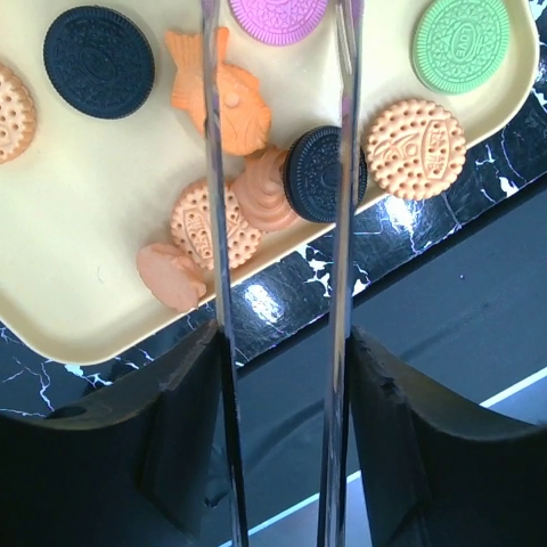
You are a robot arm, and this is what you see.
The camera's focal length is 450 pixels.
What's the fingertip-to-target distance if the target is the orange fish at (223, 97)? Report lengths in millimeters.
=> 116 mm
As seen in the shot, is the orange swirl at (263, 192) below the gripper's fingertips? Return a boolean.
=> False
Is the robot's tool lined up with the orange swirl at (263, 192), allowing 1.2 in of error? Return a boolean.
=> True
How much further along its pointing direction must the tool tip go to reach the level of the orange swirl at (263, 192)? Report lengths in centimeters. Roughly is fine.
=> 9 cm
